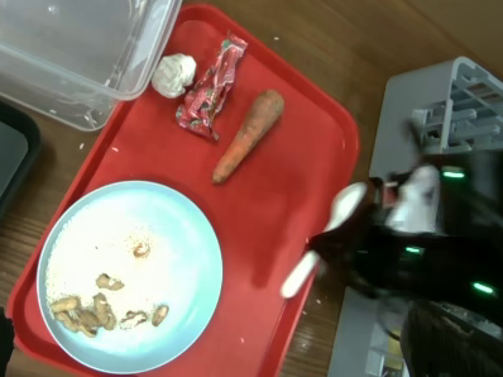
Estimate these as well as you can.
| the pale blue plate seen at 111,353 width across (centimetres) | 18 |
